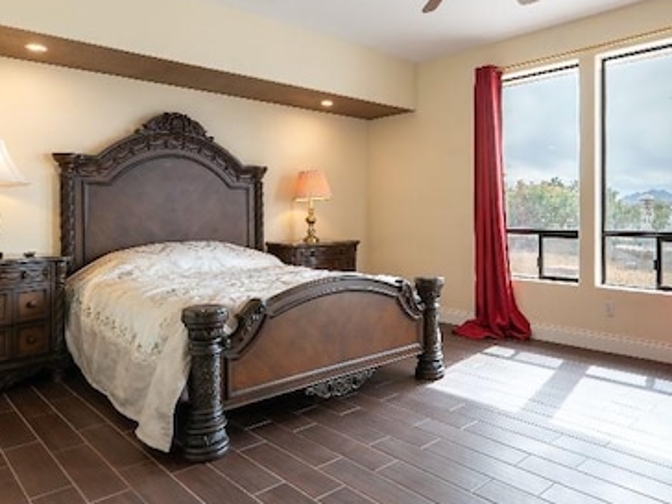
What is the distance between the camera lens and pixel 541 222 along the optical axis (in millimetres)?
4603

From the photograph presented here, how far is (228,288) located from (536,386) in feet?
6.71

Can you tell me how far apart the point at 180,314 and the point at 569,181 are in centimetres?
334

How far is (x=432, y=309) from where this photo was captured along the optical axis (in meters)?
3.57

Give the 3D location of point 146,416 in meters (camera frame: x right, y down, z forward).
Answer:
(-0.87, 0.77, 2.70)

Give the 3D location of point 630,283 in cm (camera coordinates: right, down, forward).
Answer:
(237, 25, 394)

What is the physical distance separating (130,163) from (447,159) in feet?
9.37

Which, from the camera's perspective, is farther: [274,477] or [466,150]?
[466,150]

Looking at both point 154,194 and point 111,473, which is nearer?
point 111,473

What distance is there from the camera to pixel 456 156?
5068mm

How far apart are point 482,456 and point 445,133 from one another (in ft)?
11.5

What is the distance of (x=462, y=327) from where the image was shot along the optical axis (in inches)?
193

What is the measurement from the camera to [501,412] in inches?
115

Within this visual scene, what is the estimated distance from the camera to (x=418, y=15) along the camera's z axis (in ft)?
13.3

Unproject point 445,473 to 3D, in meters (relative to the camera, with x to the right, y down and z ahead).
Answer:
(0.49, 0.95, 2.29)

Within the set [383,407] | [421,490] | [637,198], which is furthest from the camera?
[637,198]

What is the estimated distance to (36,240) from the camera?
13.5ft

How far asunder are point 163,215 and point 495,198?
2.85 m

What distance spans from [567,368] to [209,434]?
8.14ft

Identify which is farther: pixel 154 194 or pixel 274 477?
pixel 154 194

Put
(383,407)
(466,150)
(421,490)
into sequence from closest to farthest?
(421,490), (383,407), (466,150)

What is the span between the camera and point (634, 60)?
382cm

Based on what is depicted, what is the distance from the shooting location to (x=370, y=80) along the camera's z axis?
5.01 metres
